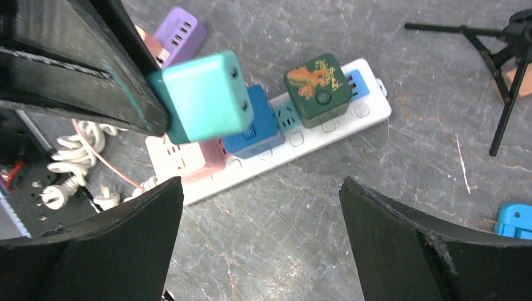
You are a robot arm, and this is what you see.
[request] Scrolling through this picture from its lower end, which of the blue cube at (263, 137) or the teal plug at (200, 88) do you come across first?
[reply] the blue cube
[request] If the blue cube at (263, 137) and the teal plug at (200, 88) were lined up directly in front of the lens without changing how far each is from it, which would be at least partly hidden, the teal plug at (200, 88) or the blue cube at (263, 137)?
[reply] the blue cube
[request] Would a depth camera at this viewpoint give the blue cube at (263, 137) a lesser depth reading than the teal plug at (200, 88)?
[reply] no
